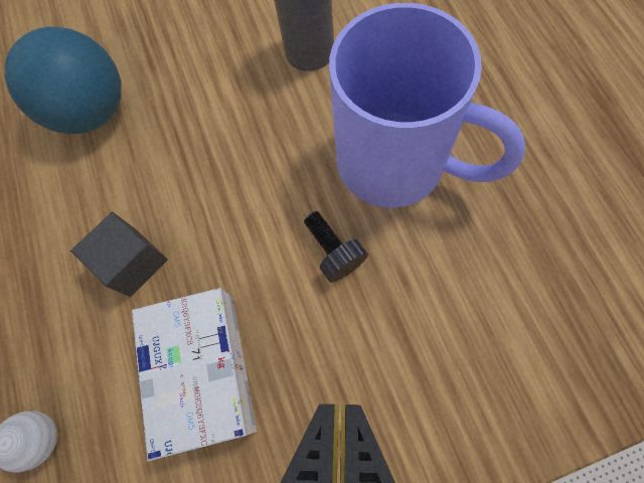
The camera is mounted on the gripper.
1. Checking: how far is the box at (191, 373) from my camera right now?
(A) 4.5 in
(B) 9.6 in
(B)
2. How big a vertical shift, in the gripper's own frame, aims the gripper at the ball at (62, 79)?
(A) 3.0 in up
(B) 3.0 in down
(A)
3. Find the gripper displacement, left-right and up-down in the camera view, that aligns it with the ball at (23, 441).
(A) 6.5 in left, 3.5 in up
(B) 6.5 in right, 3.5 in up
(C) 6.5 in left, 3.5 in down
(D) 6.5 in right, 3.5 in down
(C)
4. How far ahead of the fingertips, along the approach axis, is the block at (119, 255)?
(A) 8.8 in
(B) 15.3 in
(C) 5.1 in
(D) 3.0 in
(C)
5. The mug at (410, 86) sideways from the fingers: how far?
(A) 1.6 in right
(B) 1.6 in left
(A)
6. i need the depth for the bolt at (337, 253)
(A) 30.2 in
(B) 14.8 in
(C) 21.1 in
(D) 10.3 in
(D)
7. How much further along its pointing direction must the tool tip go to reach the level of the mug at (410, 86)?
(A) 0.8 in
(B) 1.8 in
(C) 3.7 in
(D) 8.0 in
(D)
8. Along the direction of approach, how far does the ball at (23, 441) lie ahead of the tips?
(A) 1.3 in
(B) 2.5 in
(B)
